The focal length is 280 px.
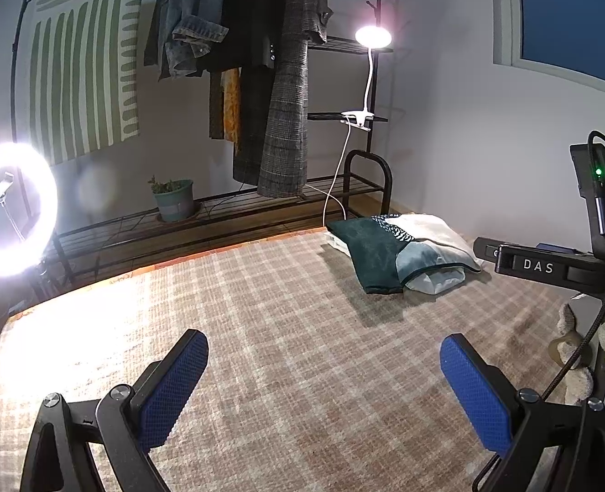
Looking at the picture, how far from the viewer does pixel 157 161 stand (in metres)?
1.24

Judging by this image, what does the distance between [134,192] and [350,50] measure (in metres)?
1.23

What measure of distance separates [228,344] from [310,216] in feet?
3.33

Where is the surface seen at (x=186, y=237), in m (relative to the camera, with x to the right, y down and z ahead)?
(-0.434, -0.033, 0.994)

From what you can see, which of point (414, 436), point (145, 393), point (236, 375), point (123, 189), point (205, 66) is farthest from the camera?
point (123, 189)

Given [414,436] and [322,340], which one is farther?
[322,340]

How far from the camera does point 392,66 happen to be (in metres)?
1.29

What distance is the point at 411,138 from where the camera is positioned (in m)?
1.36

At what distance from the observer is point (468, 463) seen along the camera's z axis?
0.19 meters

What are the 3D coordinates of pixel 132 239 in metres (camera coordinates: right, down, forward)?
(-0.584, -0.028, 0.837)

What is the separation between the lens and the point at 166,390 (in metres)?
0.07

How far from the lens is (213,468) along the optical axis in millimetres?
205

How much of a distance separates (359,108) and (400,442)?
1681 millimetres

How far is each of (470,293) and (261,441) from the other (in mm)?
422

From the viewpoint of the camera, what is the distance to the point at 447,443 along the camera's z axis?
218mm

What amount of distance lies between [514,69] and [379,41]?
1.858 feet

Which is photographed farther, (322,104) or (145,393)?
(322,104)

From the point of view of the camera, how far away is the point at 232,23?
56.1cm

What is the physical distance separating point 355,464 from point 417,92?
151.9 centimetres

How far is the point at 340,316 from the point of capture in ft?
1.32

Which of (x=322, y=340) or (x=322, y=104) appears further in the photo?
(x=322, y=104)

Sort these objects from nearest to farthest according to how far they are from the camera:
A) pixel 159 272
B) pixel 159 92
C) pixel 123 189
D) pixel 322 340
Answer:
pixel 322 340, pixel 159 272, pixel 159 92, pixel 123 189

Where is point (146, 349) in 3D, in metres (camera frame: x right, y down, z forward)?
(-0.225, 0.144, 0.339)
